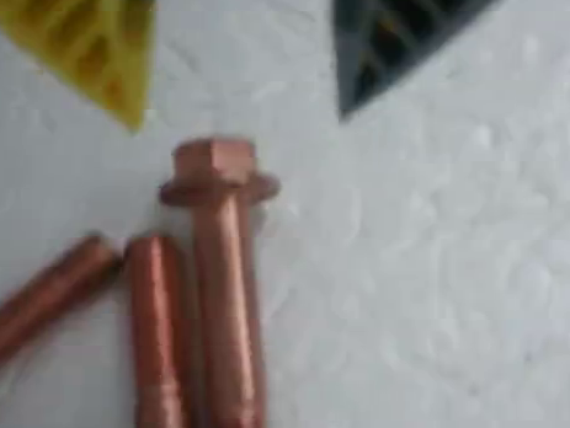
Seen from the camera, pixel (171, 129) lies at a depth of 19.2 cm.
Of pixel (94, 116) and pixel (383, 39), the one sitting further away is pixel (94, 116).
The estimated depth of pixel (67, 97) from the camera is 19.0 cm.
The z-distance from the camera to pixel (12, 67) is 18.9 cm.
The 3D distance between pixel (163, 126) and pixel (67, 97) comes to 3.2 cm.
